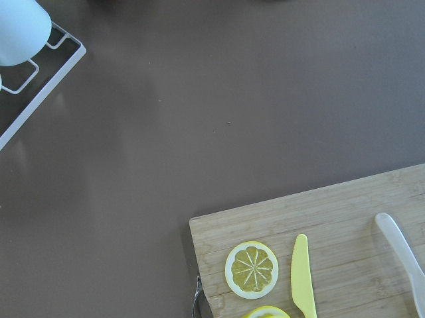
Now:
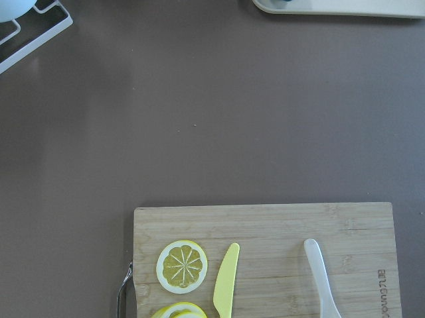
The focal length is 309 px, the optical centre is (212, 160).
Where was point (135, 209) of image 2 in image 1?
[190, 220]
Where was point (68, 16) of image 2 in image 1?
[80, 45]
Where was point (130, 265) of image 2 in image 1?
[198, 279]
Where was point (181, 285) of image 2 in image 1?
[255, 289]
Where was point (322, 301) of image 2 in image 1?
[411, 277]
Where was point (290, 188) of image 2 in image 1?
[344, 164]
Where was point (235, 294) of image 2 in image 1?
[314, 288]
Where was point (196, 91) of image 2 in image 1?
[222, 87]
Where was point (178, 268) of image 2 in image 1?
[248, 272]
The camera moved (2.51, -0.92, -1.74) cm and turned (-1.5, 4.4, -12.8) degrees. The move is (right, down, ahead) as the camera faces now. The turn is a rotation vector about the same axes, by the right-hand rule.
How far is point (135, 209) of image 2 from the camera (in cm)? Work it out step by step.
Same point in image 1: (190, 220)
Lens distortion: small
Corrected for the turn = (190, 220) rotated by (1.5, -4.4, 12.8) degrees = (154, 203)
Disparity in x = 154 − 135 = 19 px
Pixels from centre = 154 − 212 = -58 px
Depth = (focal length × move right − pixels from centre × move ahead) / disparity = (309 × 2.51 − (-58) × (-1.74)) / 19 = (775.59 − 100.92) / 19 = 674.67 / 19 = 35.5 cm
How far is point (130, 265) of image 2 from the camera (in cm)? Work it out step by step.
Same point in image 1: (198, 279)
Lens distortion: small
Corrected for the turn = (198, 279) rotated by (1.5, -4.4, 12.8) degrees = (149, 262)
Disparity in x = 149 − 130 = 19 px
Pixels from centre = 149 − 212 = -63 px
Depth = (focal length × move right − pixels from centre × move ahead) / disparity = (309 × 2.51 − (-63) × (-1.74)) / 19 = (775.59 − 109.62) / 19 = 665.97 / 19 = 35.1 cm
